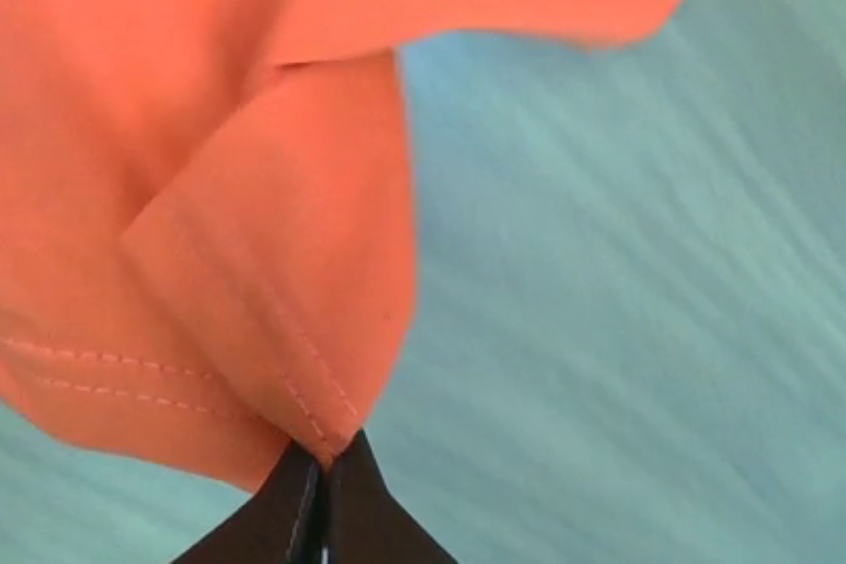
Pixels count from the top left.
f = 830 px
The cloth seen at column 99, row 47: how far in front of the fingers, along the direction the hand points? The forward offset of the cloth seen at column 99, row 47 from the gripper's fingertips along the gripper's axis is 5.6 centimetres.
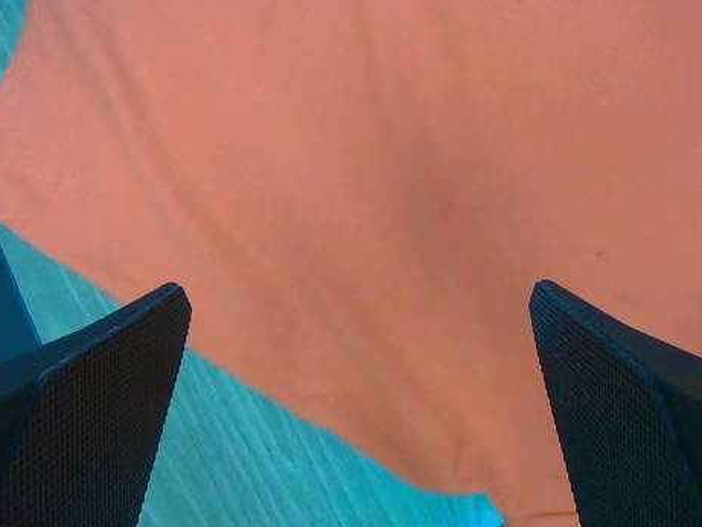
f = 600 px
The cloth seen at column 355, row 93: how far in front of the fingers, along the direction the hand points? The forward offset of the cloth seen at column 355, row 93 from the gripper's fingertips along the gripper's axis is 16.5 centimetres.
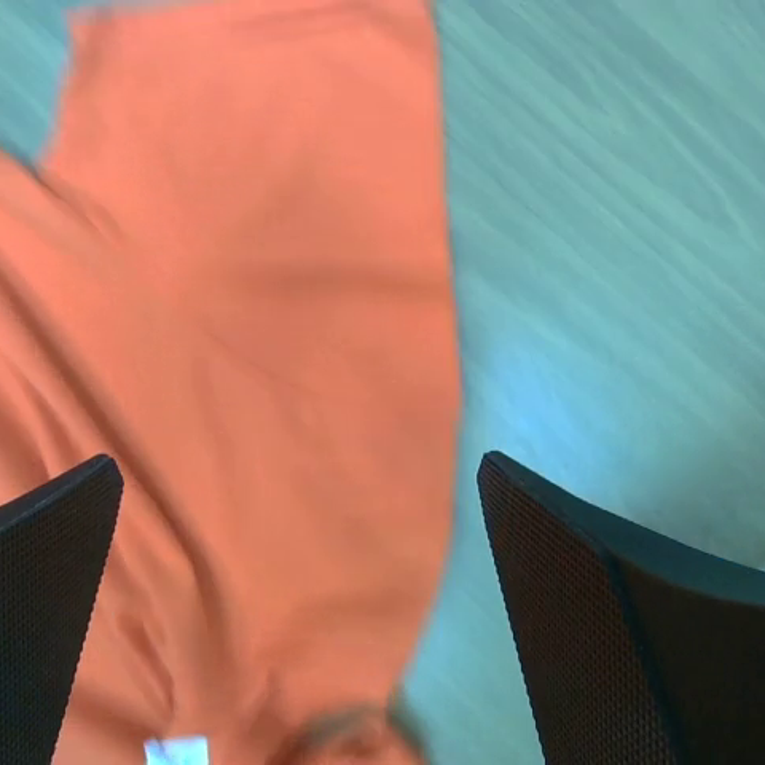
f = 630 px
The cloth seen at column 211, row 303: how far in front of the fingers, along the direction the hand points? The forward offset of the cloth seen at column 211, row 303 from the gripper's fingertips along the gripper's axis is 11.9 centimetres.
